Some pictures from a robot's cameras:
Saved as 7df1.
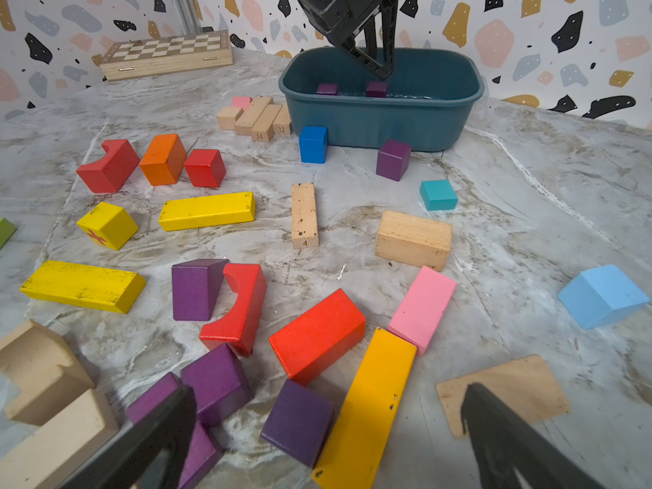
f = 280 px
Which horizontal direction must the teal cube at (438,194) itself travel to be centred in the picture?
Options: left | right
left
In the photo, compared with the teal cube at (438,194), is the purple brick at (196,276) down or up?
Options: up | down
down
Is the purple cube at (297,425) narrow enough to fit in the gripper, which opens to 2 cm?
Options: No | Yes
No
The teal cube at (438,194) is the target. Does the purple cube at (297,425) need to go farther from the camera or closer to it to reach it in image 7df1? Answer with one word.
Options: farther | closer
farther
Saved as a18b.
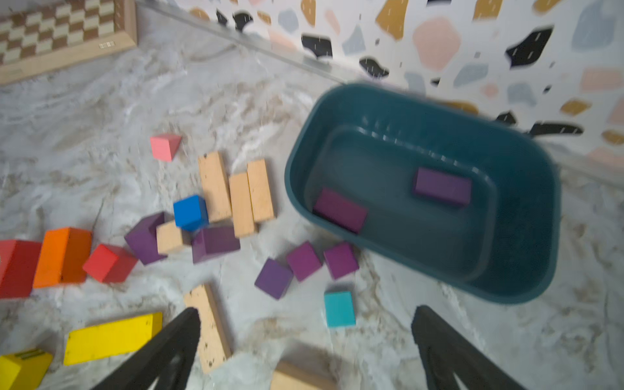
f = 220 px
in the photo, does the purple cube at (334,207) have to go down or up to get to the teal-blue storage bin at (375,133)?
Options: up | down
up
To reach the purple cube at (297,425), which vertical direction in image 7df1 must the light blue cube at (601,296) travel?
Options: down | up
down
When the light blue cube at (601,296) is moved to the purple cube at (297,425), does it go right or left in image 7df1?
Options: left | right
left
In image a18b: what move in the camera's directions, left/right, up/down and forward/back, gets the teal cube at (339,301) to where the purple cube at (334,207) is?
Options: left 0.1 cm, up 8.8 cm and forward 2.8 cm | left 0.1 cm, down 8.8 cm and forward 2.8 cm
left 0.1 cm, up 8.8 cm and forward 2.8 cm
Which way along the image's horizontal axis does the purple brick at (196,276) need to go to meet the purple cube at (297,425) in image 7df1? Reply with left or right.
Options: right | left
right
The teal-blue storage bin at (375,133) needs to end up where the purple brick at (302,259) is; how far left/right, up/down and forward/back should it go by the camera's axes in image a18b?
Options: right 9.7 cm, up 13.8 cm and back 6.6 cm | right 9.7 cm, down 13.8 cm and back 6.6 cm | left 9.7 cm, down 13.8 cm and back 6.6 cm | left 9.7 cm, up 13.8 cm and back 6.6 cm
left 9.7 cm, down 13.8 cm and back 6.6 cm
